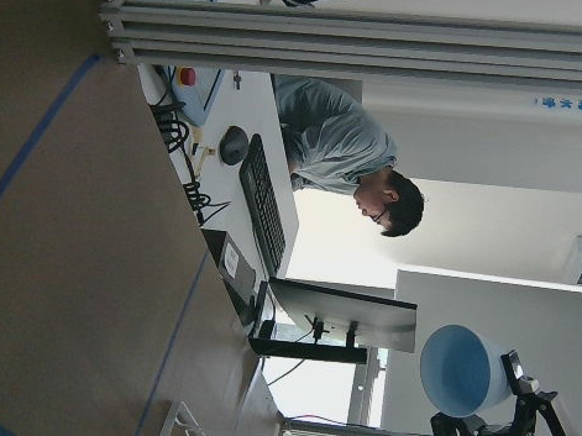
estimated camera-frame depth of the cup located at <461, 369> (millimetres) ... 596
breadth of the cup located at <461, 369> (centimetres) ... 9
